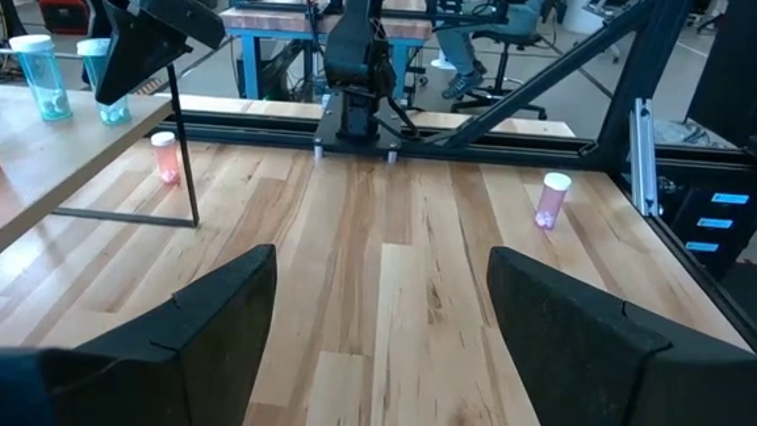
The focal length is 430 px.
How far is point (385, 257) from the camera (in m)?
0.438
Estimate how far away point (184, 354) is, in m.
0.058
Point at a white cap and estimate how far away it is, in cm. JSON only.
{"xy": [29, 44], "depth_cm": 31.8}
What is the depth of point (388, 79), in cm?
58.3
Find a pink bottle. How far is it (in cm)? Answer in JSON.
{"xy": [557, 182], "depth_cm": 46.3}
